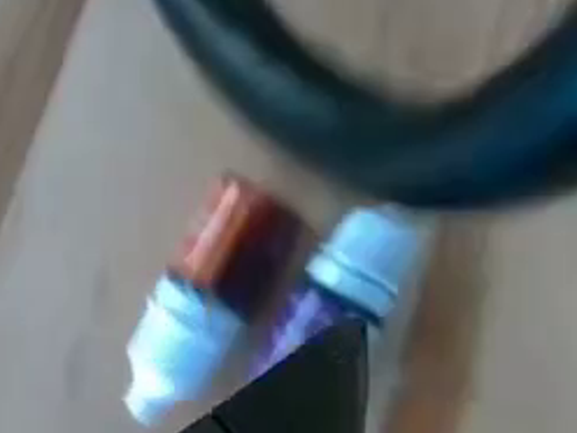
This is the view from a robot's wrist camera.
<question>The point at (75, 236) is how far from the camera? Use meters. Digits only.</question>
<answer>0.168</answer>
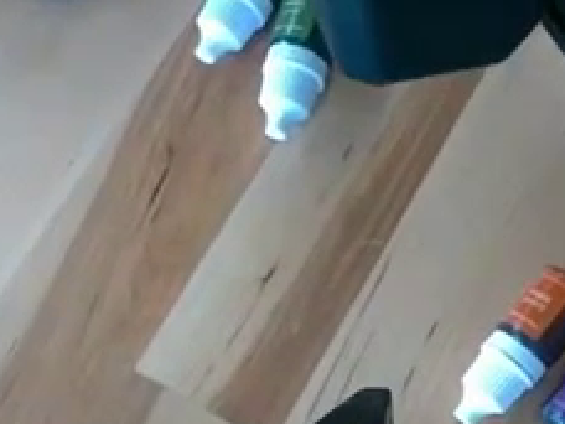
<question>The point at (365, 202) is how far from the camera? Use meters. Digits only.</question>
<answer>0.238</answer>
